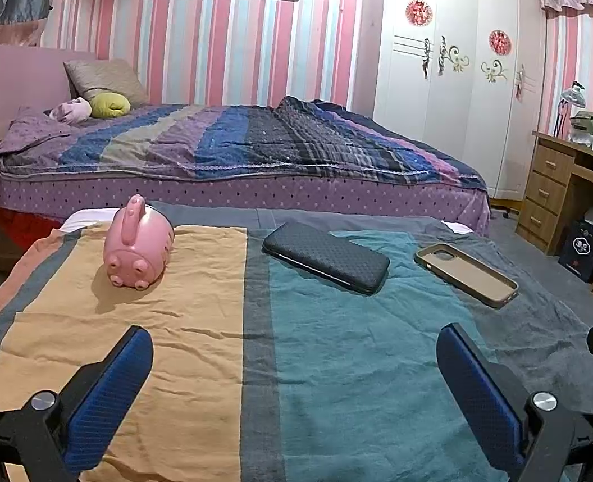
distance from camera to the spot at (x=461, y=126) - 230.8 cm.
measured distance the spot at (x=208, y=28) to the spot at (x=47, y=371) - 287.4 cm.
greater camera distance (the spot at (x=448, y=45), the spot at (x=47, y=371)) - The spot at (x=448, y=45).
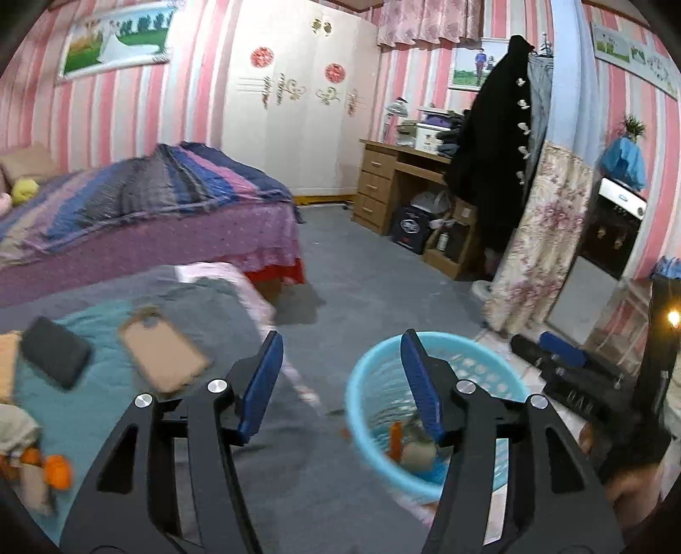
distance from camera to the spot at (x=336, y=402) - 76.8 cm.
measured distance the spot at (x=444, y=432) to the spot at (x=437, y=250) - 180.2 cm.
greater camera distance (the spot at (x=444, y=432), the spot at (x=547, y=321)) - The spot at (x=547, y=321).
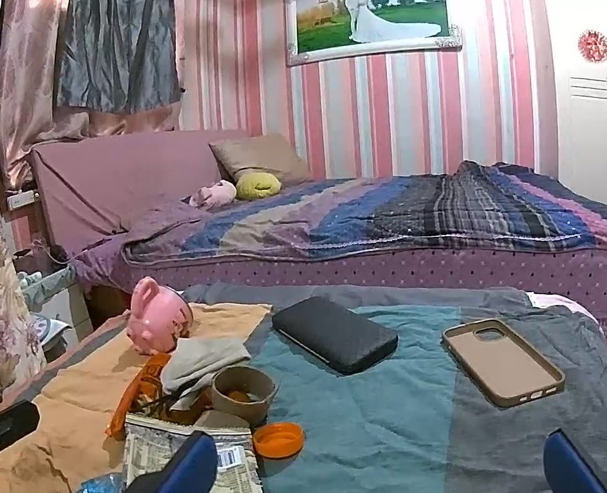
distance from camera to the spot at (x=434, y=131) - 268.9 cm.
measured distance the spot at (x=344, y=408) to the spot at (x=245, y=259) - 85.5 cm.
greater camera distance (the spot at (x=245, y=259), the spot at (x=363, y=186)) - The spot at (x=363, y=186).
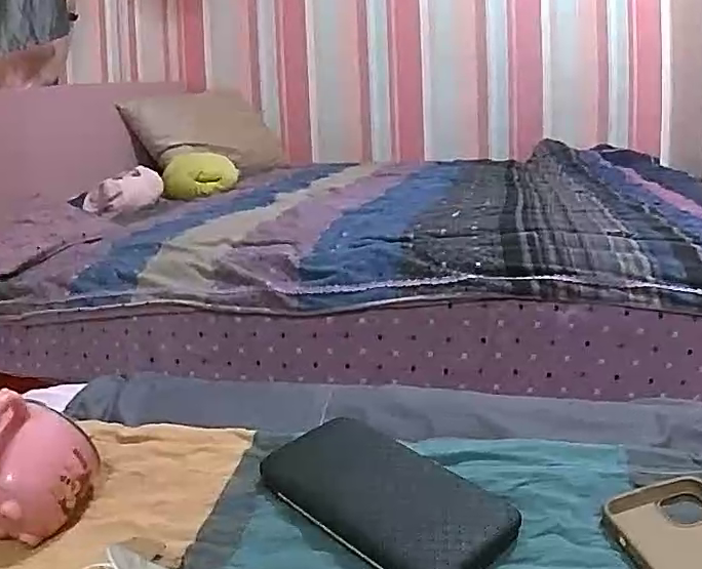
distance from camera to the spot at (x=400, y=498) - 33.8 cm.
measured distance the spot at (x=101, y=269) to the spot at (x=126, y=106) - 157.5 cm.
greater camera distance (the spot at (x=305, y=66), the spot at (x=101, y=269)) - The spot at (x=305, y=66).
